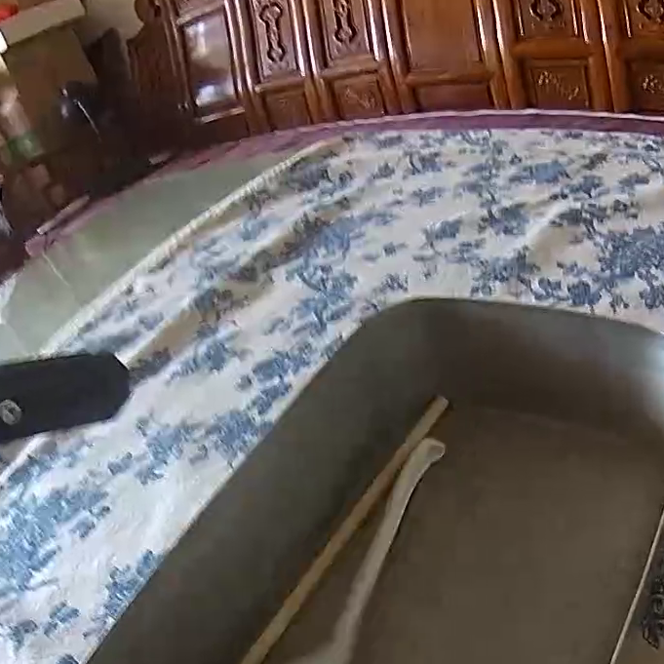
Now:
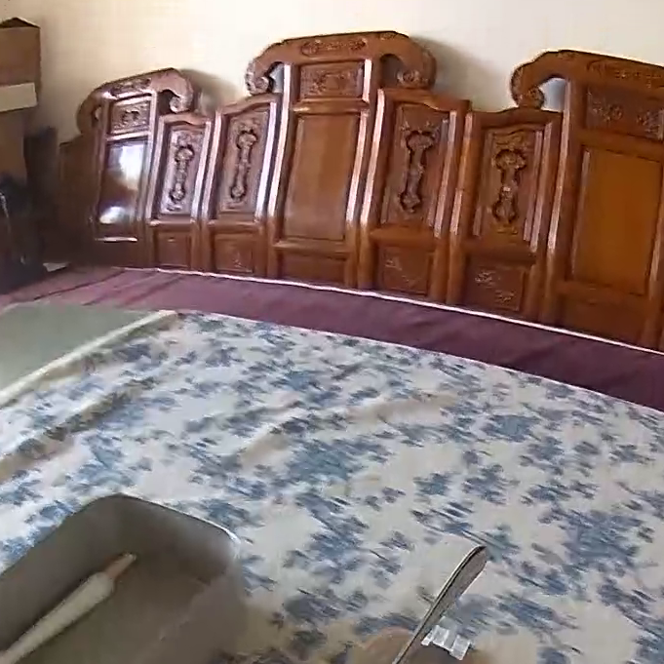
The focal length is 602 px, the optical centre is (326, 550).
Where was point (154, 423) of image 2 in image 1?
[379, 239]
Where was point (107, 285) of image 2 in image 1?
[227, 157]
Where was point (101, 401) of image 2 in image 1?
[290, 230]
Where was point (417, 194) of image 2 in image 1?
[551, 2]
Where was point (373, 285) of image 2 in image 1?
[529, 104]
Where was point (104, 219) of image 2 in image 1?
[200, 101]
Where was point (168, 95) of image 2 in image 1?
out of view
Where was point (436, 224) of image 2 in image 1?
[582, 30]
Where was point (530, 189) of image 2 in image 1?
out of view
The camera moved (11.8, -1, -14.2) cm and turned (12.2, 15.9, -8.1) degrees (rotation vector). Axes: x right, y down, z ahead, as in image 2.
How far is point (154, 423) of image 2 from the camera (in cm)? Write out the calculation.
Match in image 1: (379, 239)
Lens distortion: too large to triangulate
Depth ≈ 56.4 cm
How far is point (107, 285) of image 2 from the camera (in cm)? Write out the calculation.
Match in image 1: (227, 157)
Lens distortion: too large to triangulate
Depth ≈ 146.0 cm
